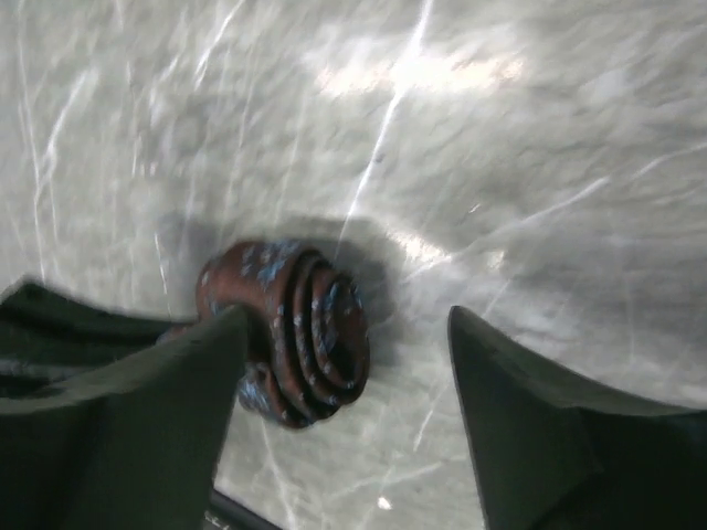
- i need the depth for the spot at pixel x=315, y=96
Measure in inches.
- About 7.6 inches.
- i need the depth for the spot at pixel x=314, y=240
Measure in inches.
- About 8.6 inches.
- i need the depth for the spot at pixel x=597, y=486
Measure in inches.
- About 2.3 inches.
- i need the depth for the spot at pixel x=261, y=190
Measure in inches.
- About 8.9 inches.
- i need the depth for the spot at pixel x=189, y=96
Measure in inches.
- About 9.2 inches.
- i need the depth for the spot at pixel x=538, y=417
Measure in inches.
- About 3.0 inches.
